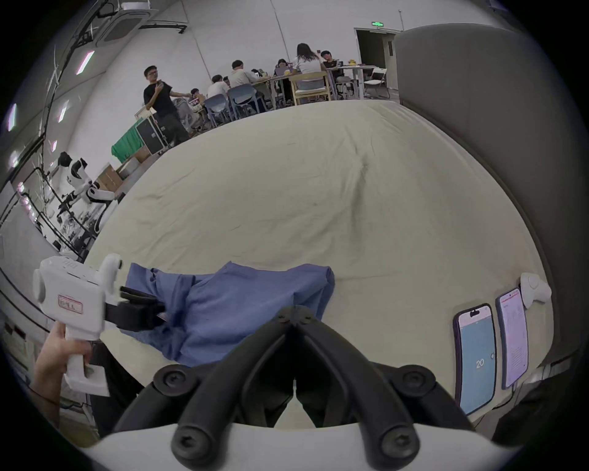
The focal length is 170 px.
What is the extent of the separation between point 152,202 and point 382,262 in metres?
0.825

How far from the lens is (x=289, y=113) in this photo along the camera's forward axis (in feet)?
2.836

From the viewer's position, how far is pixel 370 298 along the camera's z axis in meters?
0.211

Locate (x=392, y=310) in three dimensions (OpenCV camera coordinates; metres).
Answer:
(0.129, 0.098, 0.193)

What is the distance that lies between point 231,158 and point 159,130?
5.392 metres

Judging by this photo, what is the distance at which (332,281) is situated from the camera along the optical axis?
9.05 inches

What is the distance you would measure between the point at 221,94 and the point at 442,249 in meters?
3.650

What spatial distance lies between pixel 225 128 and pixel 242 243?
43.91 inches

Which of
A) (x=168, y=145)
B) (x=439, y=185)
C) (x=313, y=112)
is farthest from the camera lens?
(x=168, y=145)

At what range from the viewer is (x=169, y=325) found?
0.679 feet

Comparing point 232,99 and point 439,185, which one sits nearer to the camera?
point 439,185

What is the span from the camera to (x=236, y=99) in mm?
2277

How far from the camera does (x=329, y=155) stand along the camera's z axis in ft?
1.474

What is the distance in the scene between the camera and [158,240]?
39.8cm

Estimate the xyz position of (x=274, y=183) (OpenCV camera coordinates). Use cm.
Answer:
(-4.9, -13.0, 41.6)

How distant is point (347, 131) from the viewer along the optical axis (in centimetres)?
53.9

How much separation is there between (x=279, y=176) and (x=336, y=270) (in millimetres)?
289

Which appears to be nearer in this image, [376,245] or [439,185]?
[376,245]

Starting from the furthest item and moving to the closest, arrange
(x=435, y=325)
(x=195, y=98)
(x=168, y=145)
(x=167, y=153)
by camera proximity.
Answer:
1. (x=168, y=145)
2. (x=195, y=98)
3. (x=167, y=153)
4. (x=435, y=325)

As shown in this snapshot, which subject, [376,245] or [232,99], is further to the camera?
[232,99]

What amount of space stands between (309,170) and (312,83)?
8.374 ft

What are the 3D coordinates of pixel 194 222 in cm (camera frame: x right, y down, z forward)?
(-25.5, -3.4, 39.9)

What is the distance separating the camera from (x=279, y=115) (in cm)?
88.5
